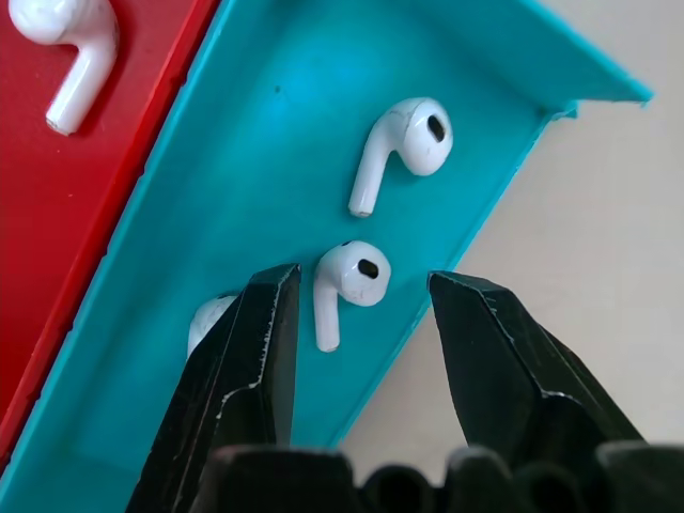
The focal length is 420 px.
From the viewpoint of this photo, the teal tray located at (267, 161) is 113 mm away.
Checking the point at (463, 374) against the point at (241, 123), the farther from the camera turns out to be the point at (241, 123).
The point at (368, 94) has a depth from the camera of 111 mm.
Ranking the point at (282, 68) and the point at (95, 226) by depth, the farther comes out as the point at (282, 68).
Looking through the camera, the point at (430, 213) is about 121 mm away.
